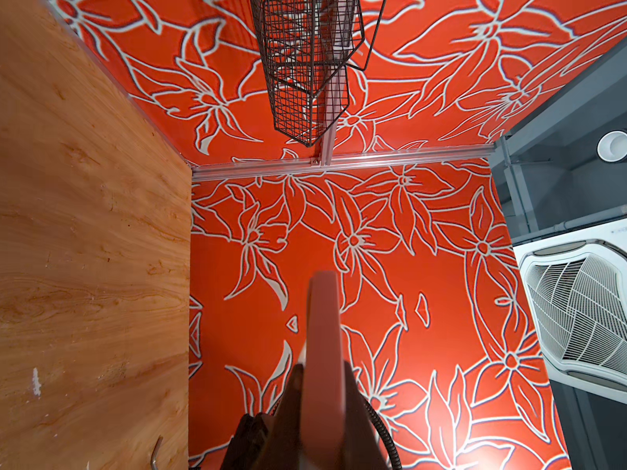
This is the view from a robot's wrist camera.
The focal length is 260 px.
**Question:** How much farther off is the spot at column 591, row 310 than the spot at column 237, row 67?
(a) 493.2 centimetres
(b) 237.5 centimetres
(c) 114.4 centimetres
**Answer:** c

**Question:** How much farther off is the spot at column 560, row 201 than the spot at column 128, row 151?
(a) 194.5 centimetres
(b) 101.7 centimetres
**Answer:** a

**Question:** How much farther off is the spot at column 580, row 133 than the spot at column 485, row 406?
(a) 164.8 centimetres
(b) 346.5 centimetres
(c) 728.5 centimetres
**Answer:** a

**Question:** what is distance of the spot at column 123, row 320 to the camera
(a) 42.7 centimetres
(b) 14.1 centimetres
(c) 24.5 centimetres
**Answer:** a

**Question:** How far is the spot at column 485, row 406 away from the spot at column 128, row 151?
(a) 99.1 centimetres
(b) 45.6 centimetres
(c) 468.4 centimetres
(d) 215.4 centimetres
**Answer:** a

